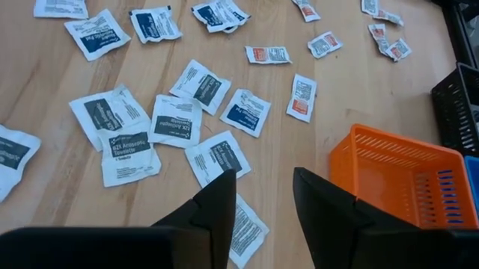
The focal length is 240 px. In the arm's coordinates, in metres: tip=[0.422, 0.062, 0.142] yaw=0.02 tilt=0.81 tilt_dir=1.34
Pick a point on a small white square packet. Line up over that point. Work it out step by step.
Small white square packet: pixel (97, 33)
Where the gripper would land: (213, 212)
Error right in the picture ≈ -0.137 m
Error up in the picture ≈ 0.179 m
Picture right, in the arm's axes = (cos(yaw), sin(yaw)) = (cos(0.02), sin(0.02)) = (1.000, 0.020)
Picture up, in the arm's axes = (-sin(yaw), cos(yaw)) = (-0.020, 1.000)
Move = error right · picture right + error up · picture up = -0.137 · (1.000, 0.020) + 0.179 · (-0.020, 1.000) = (-0.141, 0.176) m
Goal = tip + move = (0.422, 0.062) + (-0.141, 0.176) = (0.281, 0.238) m
Length of the move = √((-0.141)² + 0.176²) = 0.226 m
Lined up before moving (within 0.02 m)? 0.226 ≥ 0.02, so no
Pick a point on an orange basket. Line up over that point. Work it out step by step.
Orange basket: pixel (401, 172)
Where the gripper would land: (213, 212)
Error right in the picture ≈ 0.244 m
Error up in the picture ≈ 0.057 m
Picture right, in the arm's axes = (cos(yaw), sin(yaw)) = (cos(0.02), sin(0.02)) = (1.000, 0.020)
Picture up, in the arm's axes = (-sin(yaw), cos(yaw)) = (-0.020, 1.000)
Move = error right · picture right + error up · picture up = 0.244 · (1.000, 0.020) + 0.057 · (-0.020, 1.000) = (0.243, 0.062) m
Goal = tip + move = (0.422, 0.062) + (0.243, 0.062) = (0.665, 0.124) m
Length of the move = √(0.243² + 0.062²) = 0.251 m
Lined up before moving (within 0.02 m)? 0.251 ≥ 0.02, so no
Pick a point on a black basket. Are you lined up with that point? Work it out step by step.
Black basket: pixel (454, 93)
Where the gripper would land: (213, 212)
Error right in the picture ≈ 0.336 m
Error up in the picture ≈ 0.170 m
Picture right, in the arm's axes = (cos(yaw), sin(yaw)) = (cos(0.02), sin(0.02)) = (1.000, 0.020)
Picture up, in the arm's axes = (-sin(yaw), cos(yaw)) = (-0.020, 1.000)
Move = error right · picture right + error up · picture up = 0.336 · (1.000, 0.020) + 0.170 · (-0.020, 1.000) = (0.333, 0.177) m
Goal = tip + move = (0.422, 0.062) + (0.333, 0.177) = (0.755, 0.239) m
Length of the move = √(0.333² + 0.177²) = 0.377 m
Lined up (within 0.02 m)? 0.377 ≥ 0.02, so no
